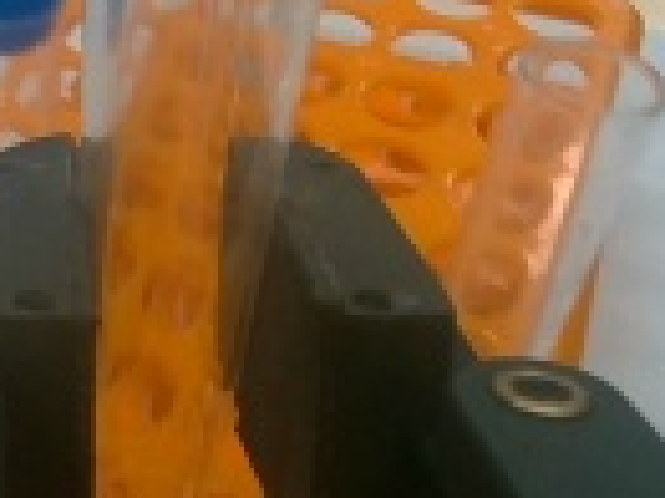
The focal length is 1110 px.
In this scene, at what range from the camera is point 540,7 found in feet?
0.890

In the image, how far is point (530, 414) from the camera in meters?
0.077

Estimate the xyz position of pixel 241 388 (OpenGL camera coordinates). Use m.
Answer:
(-0.008, -0.012, -0.095)

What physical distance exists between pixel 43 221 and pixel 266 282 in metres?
0.019

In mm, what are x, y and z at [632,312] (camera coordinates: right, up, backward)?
(64, -14, -266)

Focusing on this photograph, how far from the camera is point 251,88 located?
0.243ft

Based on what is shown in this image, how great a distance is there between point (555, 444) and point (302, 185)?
0.032m

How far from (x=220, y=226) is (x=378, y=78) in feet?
0.528

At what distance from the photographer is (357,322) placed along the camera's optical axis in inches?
3.11

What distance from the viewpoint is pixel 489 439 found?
0.242 feet

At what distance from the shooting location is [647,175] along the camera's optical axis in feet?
1.000

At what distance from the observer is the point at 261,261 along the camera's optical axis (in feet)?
0.288

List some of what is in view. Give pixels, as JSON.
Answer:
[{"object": "open clear glass tube", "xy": [205, 17]}]

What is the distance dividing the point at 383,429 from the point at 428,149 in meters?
0.142

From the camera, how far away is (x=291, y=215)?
0.090 metres
